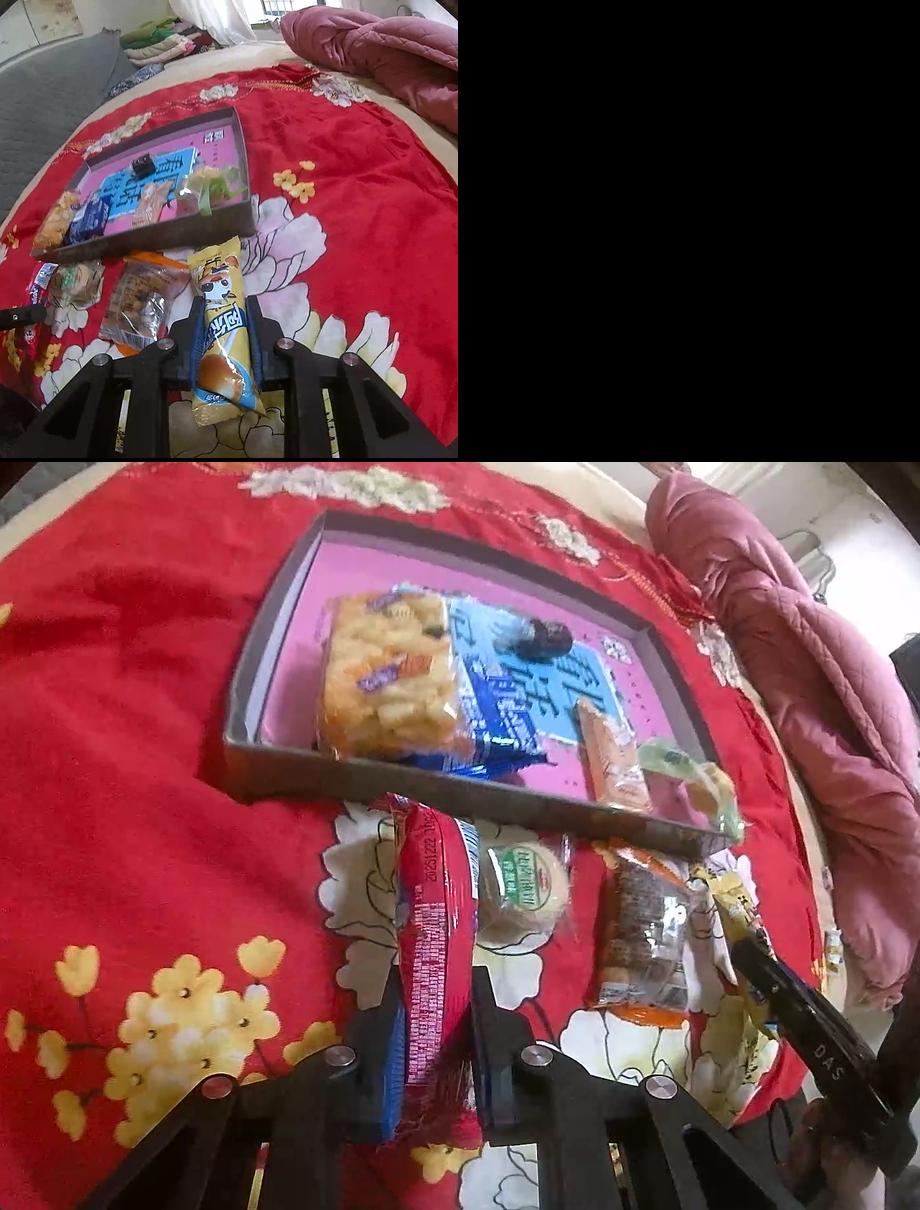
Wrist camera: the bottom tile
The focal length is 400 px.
Estimate, in the real 3D scene, the distance from the spot at pixel (x=359, y=673) to the red snack packet at (x=434, y=949).
As the crow flies, the spot at pixel (x=359, y=673) to the red snack packet at (x=434, y=949) is 90 mm.
Now find how far the spot at pixel (x=430, y=681) is from the spot at pixel (x=544, y=579).
The segment joining the spot at pixel (x=544, y=579) and the spot at pixel (x=430, y=681) has a length of 234 mm.
How far does the red snack packet at (x=434, y=949) lie from the point of view of this shot?
The camera's distance to the red snack packet at (x=434, y=949) comes out to 100 mm.
Any idea how far the spot at pixel (x=475, y=727) is from the spot at pixel (x=340, y=750)?
The distance separating the spot at pixel (x=475, y=727) and the spot at pixel (x=340, y=750) is roughly 65 mm.
